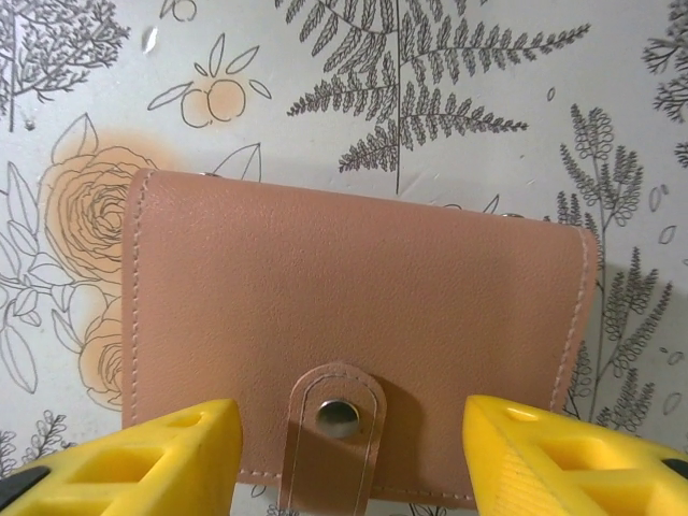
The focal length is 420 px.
Could you estimate how far the point at 617,385 is from the camera? No need to be exact. About 117 mm.
Any card holder in view? Yes.
